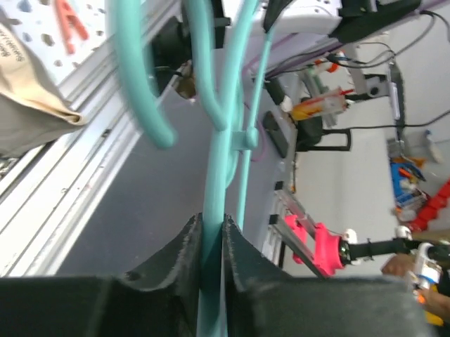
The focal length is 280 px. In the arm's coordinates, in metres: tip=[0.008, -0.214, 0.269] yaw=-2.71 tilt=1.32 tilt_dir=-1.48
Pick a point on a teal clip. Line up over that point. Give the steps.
Teal clip: pixel (223, 161)
Going straight down, the gripper lands at: (31, 237)
Gap right in the image ~ -0.018 m, after correcting for the viewing angle (in raw pixels, the point is right of the landing spot)
Gap up in the image ~ 0.020 m
Image right, in the arm's axes = (cos(yaw), sin(yaw)) = (cos(-2.71), sin(-2.71)) = (-0.908, -0.418)
Image up, in the arm's axes = (-sin(yaw), cos(yaw)) = (0.418, -0.908)
Move = gap right * image right + gap up * image up = -0.018 * (-0.908, -0.418) + 0.020 * (0.418, -0.908) = (0.025, -0.011) m
Goal = tip + move = (0.008, -0.214) + (0.025, -0.011) = (0.033, -0.225) m
Length of the move = sqrt(0.025**2 + (-0.011)**2) = 0.027 m
Lined up before the move (within 0.02 m)? 0.027 >= 0.02, so no
